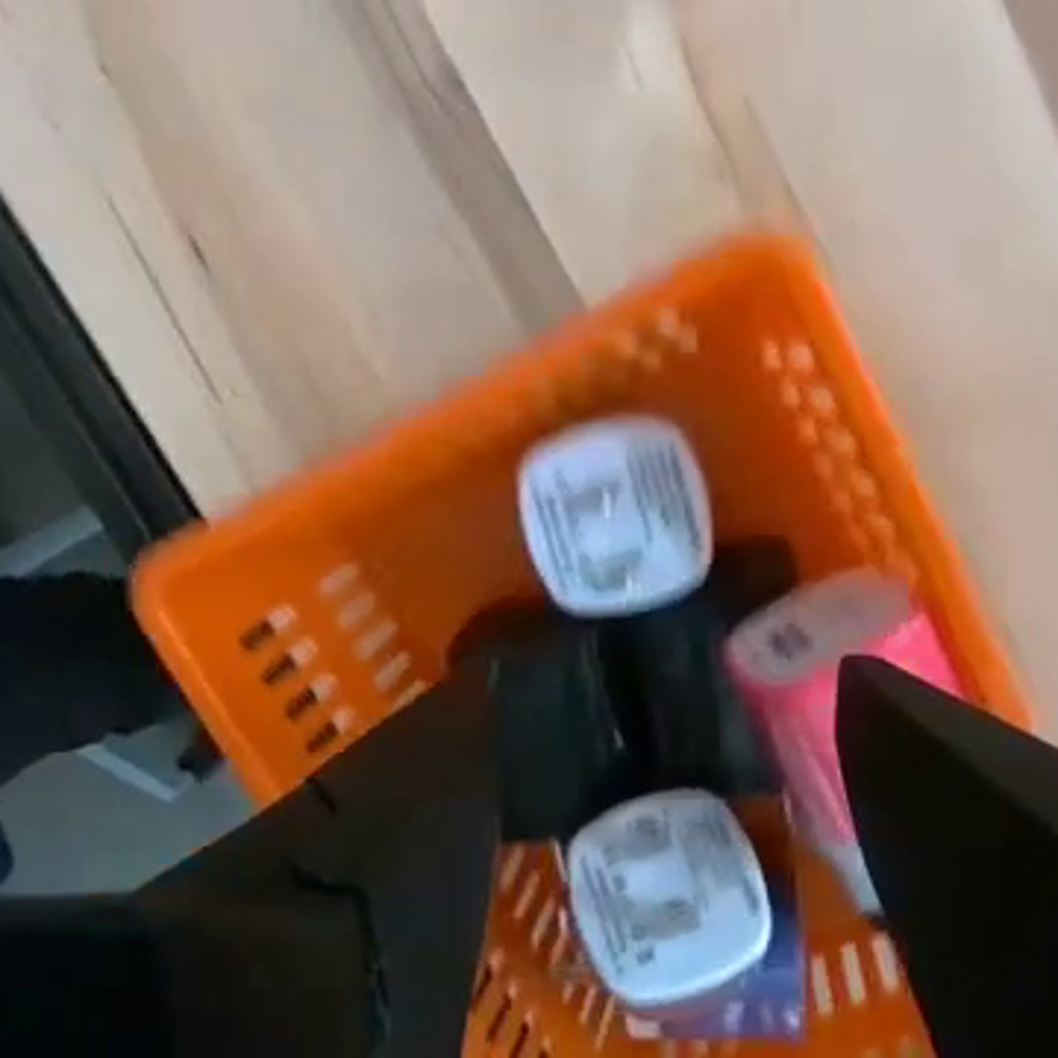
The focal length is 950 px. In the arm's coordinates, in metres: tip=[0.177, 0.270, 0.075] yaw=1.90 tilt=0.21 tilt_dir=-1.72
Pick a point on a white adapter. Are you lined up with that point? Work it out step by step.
White adapter: pixel (615, 512)
Going straight down, the gripper lands at: (728, 549)
Error right in the picture ≈ -0.018 m
Error up in the picture ≈ 0.009 m
Picture right, in the arm's axes = (cos(yaw), sin(yaw)) = (cos(1.90), sin(1.90)) = (-0.323, 0.946)
Picture up, in the arm's axes = (-sin(yaw), cos(yaw)) = (-0.946, -0.323)
Move = error right × picture right + error up × picture up = -0.018 × (-0.323, 0.946) + 0.009 × (-0.946, -0.323) = (-0.003, -0.020) m
New position = tip + move = (0.177, 0.270) + (-0.003, -0.020) = (0.174, 0.250) m
Length of the move = √((-0.003)² + (-0.020)²) = 0.02022 m
Lined up (within 0.02 m)? 0.02022 ≥ 0.02, so no
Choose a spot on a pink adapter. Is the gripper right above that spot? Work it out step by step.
Pink adapter: pixel (815, 653)
Going straight down, the gripper lands at: (728, 549)
Error right in the picture ≈ 0.015 m
Error up in the picture ≈ -0.009 m
Picture right, in the arm's axes = (cos(yaw), sin(yaw)) = (cos(1.90), sin(1.90)) = (-0.323, 0.946)
Picture up, in the arm's axes = (-sin(yaw), cos(yaw)) = (-0.946, -0.323)
Move = error right × picture right + error up × picture up = 0.015 × (-0.323, 0.946) + (-0.009) × (-0.946, -0.323) = (0.004, 0.017) m
New position = tip + move = (0.177, 0.270) + (0.004, 0.017) = (0.181, 0.287) m
Length of the move = √(0.004² + 0.017²) = 0.017 m
Lined up (within 0.02 m)? 0.017 < 0.02, so yes
